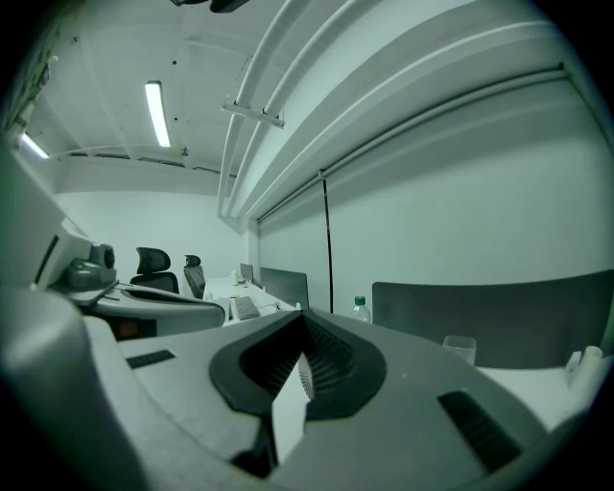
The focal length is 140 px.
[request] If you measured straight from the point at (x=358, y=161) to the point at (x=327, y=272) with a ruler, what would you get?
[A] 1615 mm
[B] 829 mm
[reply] B
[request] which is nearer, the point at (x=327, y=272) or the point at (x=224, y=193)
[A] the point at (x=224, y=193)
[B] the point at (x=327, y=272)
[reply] B
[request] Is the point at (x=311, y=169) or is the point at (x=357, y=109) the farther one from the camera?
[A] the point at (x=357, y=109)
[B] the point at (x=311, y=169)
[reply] B
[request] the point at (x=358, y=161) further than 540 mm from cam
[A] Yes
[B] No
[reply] A
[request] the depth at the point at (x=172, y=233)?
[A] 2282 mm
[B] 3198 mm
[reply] A
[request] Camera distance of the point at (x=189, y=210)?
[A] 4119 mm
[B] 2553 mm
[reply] B
